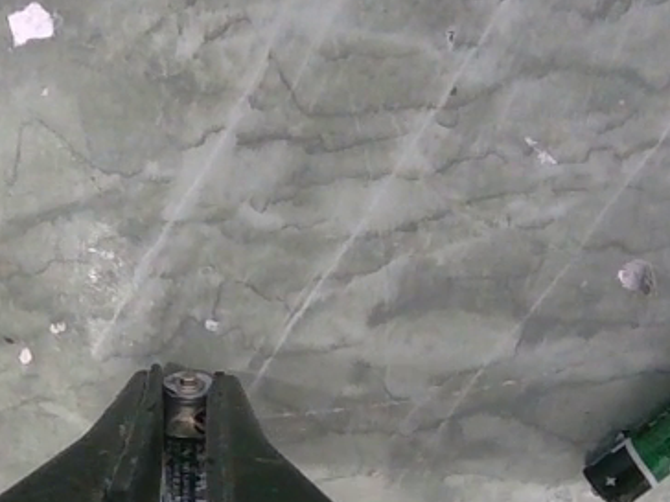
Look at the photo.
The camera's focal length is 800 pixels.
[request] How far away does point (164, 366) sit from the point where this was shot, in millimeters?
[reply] 148 millimeters
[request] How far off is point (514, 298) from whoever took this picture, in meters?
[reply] 0.148 meters
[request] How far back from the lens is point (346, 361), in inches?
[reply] 5.9 inches
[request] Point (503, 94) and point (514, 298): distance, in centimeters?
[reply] 3.6 centimeters
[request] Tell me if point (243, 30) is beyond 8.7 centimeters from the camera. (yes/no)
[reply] yes
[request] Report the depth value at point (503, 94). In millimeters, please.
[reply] 136 millimeters
